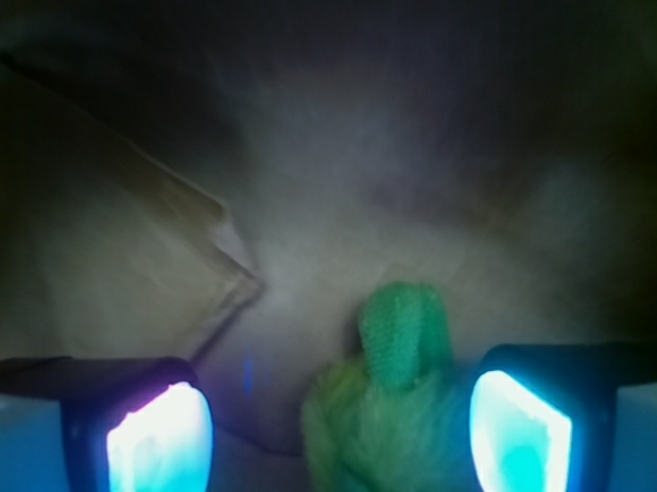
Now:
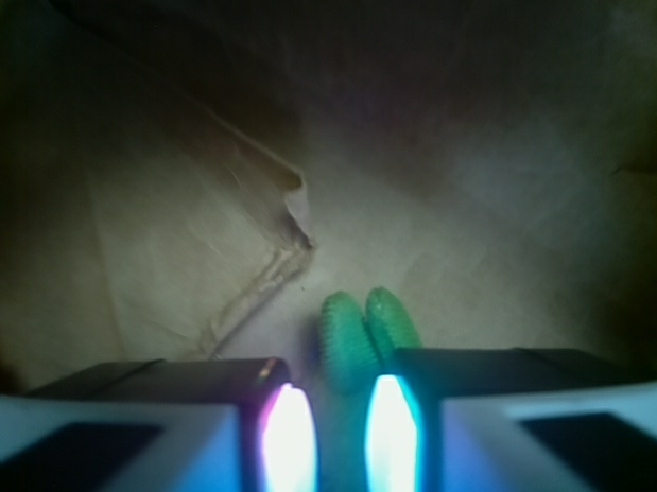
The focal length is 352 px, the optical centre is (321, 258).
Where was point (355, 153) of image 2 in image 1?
[304, 163]
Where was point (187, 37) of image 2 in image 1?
[111, 64]
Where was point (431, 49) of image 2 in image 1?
[362, 39]
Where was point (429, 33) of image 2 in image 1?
[355, 22]
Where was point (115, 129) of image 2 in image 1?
[53, 170]
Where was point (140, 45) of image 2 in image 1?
[69, 78]
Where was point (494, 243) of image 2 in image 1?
[473, 246]
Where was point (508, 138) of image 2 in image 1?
[471, 129]
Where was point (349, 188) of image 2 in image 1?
[302, 202]
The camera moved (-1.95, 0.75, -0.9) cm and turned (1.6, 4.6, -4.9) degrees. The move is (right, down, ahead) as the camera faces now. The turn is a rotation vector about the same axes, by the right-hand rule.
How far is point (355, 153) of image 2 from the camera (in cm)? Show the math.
In image 1: (304, 163)
Lens distortion: small
With the camera's turn undone = (304, 163) rotated by (-1.6, -4.6, 4.9) degrees = (284, 171)
Shift in x = 284 - 355 = -71 px
Pixels from centre = 284 - 321 = -37 px
Depth = (focal length × move right - pixels from centre × move ahead) / shift = (352 × (-1.95) - (-37) × (-0.9)) / (-71) = (-686.4 - 33.3) / (-71) = -719.7 / (-71) = 10.1 cm
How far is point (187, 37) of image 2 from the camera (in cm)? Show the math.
In image 1: (111, 64)
Lens distortion: too large to triangulate
Depth ≈ 9.0 cm
